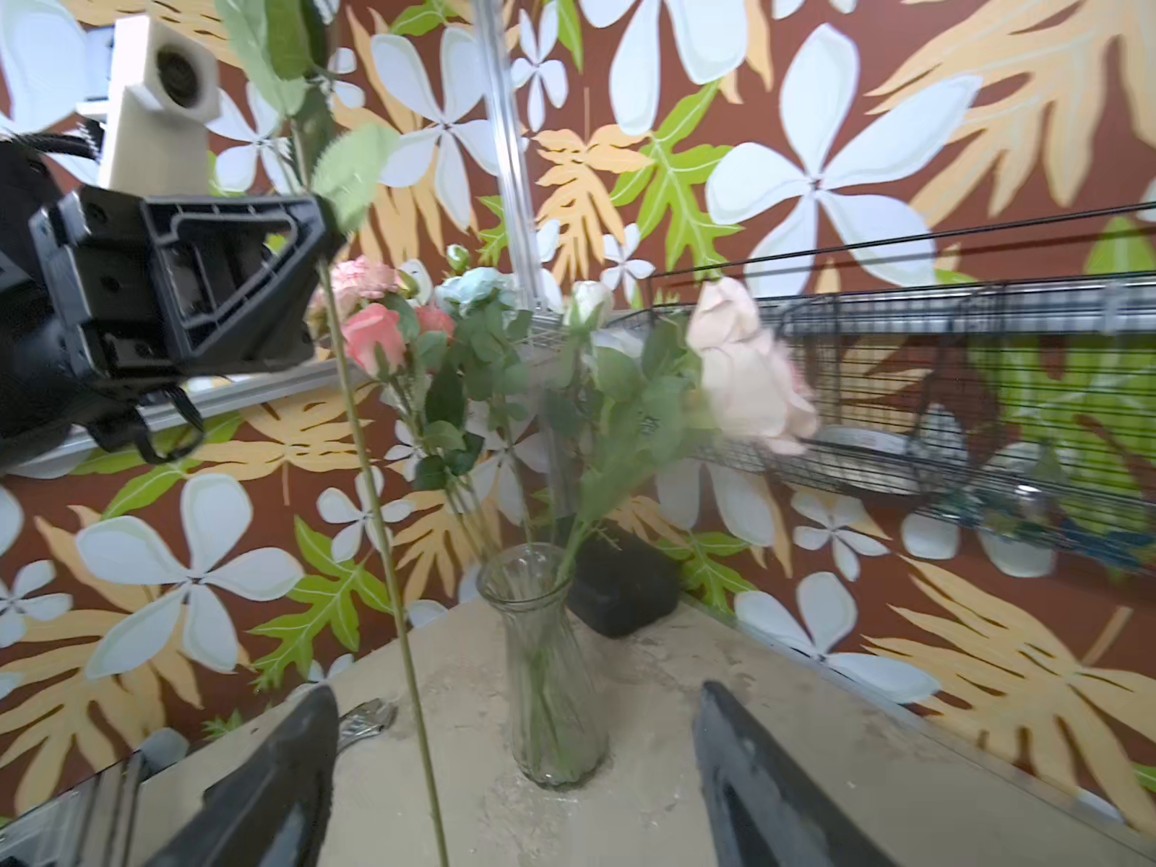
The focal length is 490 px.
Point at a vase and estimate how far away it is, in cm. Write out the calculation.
Position in the image: (555, 712)
Edges: (507, 673), (584, 658)
Apparent size = √((584 − 507)² + (673 − 658)²) = 78 px
Physical size ≈ 7.5 cm
Depth = focal length × physical size / apparent size = 490 × 7.5 / 78 = 47.1 cm
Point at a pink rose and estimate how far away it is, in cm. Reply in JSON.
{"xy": [373, 329], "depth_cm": 38.1}
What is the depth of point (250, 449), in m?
0.66
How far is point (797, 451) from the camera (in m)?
0.28
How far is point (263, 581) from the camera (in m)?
0.70
